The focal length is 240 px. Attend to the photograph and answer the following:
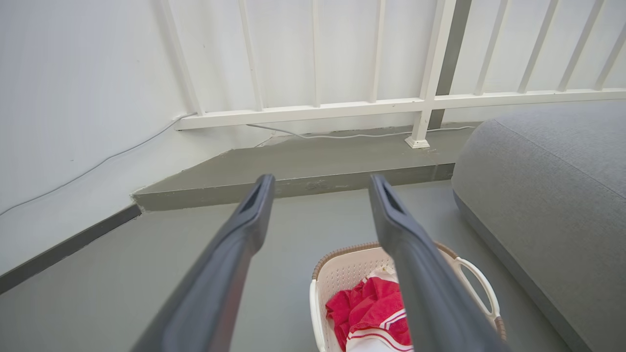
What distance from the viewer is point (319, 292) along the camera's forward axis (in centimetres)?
44.5

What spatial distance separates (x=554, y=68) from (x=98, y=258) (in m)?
1.705

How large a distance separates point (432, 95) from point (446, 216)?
0.427 m

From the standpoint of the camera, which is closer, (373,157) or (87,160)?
(87,160)

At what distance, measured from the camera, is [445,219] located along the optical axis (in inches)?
27.44

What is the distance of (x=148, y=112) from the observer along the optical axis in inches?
27.85

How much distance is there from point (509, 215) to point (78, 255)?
110.9cm

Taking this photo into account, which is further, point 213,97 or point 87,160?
point 213,97

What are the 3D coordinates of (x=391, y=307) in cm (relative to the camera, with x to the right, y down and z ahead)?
(14.7, 25.9, 43.4)

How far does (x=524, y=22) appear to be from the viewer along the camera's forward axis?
2.632ft

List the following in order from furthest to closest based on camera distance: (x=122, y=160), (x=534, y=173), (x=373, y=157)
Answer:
(x=373, y=157)
(x=122, y=160)
(x=534, y=173)

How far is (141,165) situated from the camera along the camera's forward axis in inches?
29.32

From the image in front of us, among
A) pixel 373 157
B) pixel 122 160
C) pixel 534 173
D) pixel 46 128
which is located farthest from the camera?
pixel 373 157

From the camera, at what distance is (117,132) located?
66.4cm

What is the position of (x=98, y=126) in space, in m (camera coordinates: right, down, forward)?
(-0.580, -0.111, 0.625)

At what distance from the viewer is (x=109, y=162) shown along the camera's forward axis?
673 mm

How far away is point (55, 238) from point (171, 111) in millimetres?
486

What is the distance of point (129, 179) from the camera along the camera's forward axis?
2.402 ft

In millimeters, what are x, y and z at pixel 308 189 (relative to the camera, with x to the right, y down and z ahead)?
(-10, 74, 824)

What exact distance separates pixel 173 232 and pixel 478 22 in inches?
52.00

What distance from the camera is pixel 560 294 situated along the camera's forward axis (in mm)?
383

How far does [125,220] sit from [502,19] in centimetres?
138.3

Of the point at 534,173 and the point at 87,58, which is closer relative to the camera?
the point at 534,173
